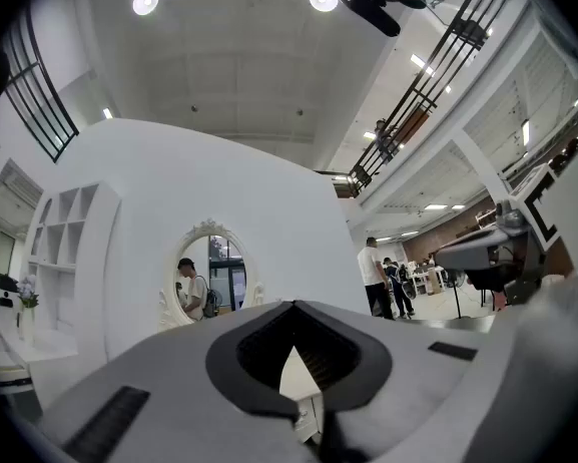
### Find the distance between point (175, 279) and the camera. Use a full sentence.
The z-distance from the camera to point (175, 279) is 80cm.

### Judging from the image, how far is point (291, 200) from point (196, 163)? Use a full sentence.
The distance of point (291, 200) from point (196, 163) is about 91cm.

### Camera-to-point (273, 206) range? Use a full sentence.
From the look of it, point (273, 206) is 113cm from the camera.

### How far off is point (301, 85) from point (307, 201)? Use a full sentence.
Measured point to point, point (307, 201) and point (301, 85) are 407cm apart.

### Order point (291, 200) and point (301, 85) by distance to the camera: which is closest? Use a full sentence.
Comparing how far point (291, 200) and point (301, 85) are from the camera, the nearer is point (291, 200).

